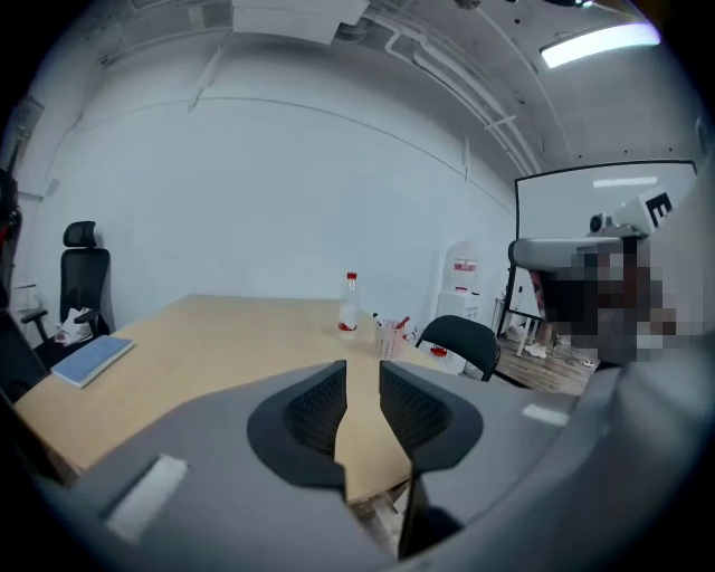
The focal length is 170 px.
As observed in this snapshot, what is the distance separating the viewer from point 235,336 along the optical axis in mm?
433

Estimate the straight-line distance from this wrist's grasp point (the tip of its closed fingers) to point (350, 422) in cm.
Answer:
21.7

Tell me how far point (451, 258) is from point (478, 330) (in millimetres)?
912

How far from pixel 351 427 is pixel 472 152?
272.6cm

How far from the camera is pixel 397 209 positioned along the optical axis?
122.7 cm

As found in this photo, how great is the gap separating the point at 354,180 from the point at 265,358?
1.148 metres

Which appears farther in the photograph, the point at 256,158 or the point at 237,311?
the point at 256,158

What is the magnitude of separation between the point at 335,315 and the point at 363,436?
0.603 m

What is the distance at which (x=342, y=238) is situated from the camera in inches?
42.74

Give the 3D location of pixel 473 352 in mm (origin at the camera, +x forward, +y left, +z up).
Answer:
(676, -533, -327)

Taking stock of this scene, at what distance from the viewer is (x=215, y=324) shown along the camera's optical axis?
1.550ft

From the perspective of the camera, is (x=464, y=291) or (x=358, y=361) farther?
(x=464, y=291)

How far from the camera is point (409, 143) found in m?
1.193

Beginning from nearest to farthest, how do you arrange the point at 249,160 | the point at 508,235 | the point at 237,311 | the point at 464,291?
the point at 237,311 → the point at 249,160 → the point at 464,291 → the point at 508,235

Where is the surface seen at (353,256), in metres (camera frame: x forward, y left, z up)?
(1.136, 0.042, 0.184)

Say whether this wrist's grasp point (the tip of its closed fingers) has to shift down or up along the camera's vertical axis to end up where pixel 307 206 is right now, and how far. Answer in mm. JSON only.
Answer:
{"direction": "up", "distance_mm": 530}

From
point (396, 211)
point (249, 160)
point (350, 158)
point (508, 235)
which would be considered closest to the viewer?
point (249, 160)

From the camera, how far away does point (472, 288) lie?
1.405 metres

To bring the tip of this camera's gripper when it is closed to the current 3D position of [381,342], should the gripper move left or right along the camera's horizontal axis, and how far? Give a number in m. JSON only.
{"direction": "right", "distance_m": 0.052}

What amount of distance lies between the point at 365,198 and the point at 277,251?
2.271ft

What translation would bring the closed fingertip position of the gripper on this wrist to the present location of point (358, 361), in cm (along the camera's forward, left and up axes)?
(31.8, 1.3, -15.7)

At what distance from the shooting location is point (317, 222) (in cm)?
100.4

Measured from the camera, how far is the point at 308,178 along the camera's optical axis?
36.76 inches

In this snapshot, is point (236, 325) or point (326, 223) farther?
point (326, 223)

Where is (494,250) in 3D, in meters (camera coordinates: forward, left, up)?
(1.976, -1.881, 0.456)

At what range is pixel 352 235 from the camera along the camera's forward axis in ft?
3.641

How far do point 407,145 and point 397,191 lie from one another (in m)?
0.483
